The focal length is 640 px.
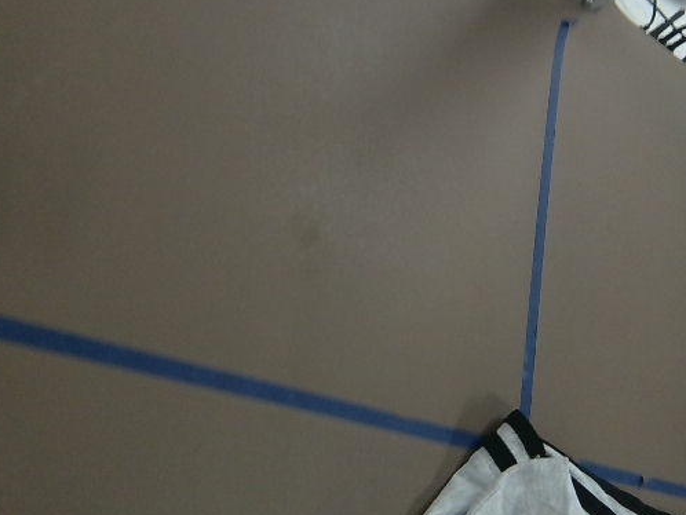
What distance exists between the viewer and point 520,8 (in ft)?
1.585

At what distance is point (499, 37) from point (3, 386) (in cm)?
38.6

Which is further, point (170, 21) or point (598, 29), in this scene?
point (598, 29)

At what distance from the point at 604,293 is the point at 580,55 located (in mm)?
199

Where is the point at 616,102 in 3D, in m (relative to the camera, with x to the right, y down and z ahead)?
(0.233, -0.132, 0.530)

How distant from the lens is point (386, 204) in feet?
1.260

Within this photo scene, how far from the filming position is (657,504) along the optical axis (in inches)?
18.53

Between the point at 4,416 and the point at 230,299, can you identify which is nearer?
the point at 4,416

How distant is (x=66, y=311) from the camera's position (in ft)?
0.933

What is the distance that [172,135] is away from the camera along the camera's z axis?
32.3 centimetres

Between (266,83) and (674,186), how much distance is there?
0.395 m

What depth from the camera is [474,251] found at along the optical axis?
41.5 cm

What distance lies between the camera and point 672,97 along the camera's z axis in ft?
1.909

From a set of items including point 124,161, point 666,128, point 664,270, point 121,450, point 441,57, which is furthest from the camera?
point 666,128

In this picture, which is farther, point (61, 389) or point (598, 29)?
point (598, 29)

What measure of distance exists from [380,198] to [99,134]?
0.158 meters

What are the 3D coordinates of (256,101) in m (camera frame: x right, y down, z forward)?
(-0.047, -0.085, 0.351)

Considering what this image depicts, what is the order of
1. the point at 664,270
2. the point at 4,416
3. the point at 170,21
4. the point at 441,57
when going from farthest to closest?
the point at 664,270 → the point at 441,57 → the point at 170,21 → the point at 4,416

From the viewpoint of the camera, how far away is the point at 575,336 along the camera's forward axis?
0.452 meters

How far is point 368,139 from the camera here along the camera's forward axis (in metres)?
0.385

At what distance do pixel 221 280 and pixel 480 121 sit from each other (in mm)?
221

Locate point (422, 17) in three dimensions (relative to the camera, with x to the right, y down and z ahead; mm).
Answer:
(54, -163, 427)

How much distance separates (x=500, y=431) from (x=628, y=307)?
0.559ft
